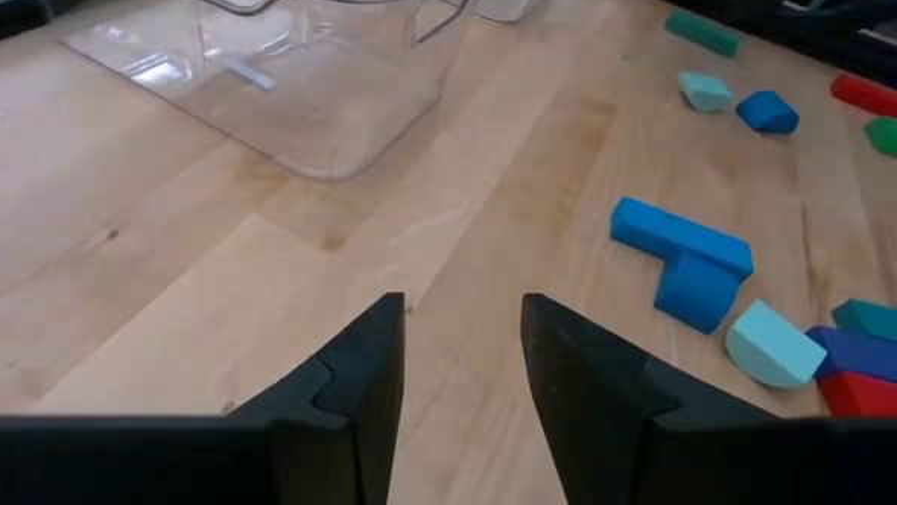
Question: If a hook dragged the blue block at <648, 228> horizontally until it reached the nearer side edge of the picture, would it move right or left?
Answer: right

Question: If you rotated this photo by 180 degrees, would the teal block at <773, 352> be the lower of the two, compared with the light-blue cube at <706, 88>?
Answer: no

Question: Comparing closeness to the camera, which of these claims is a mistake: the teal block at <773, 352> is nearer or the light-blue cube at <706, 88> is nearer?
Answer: the light-blue cube is nearer

